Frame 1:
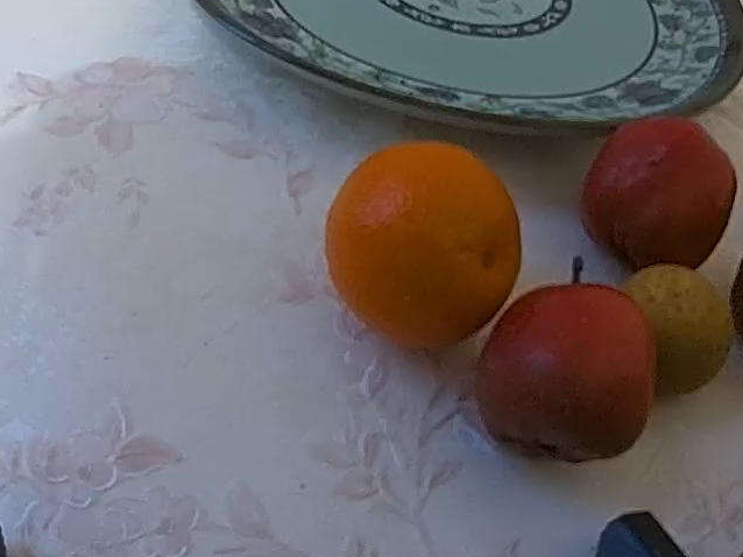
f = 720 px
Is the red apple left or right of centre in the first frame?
right

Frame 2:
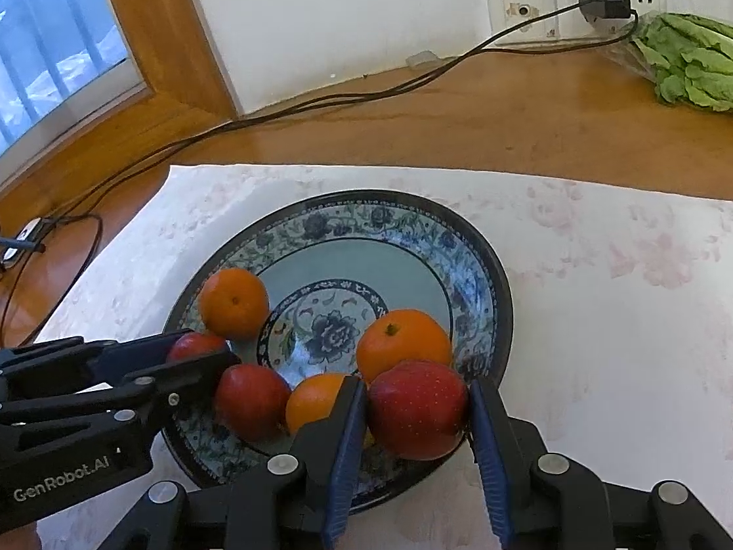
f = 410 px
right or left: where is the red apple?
left

